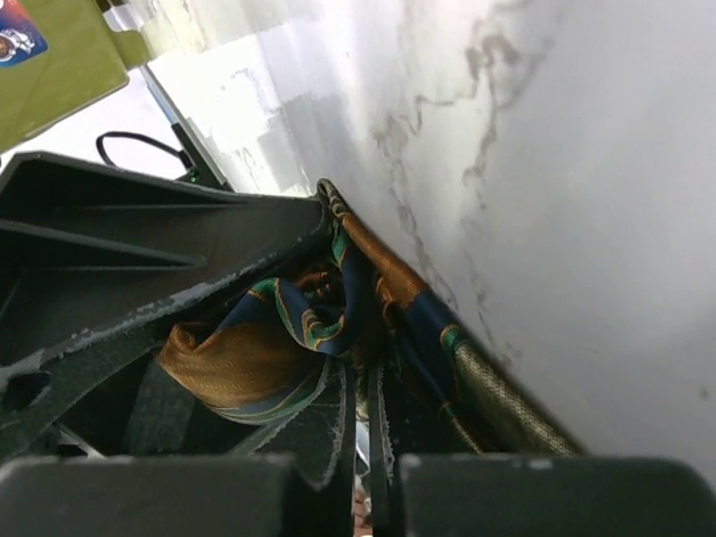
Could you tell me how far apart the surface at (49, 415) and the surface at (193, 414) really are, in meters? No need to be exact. About 0.07 m.
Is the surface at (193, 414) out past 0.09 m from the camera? Yes.
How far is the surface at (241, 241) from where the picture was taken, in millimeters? About 133 mm.
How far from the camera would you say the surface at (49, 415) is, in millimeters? About 112 mm.
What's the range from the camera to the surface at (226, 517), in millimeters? About 31 mm.
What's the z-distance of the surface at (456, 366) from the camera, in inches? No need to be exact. About 4 in.
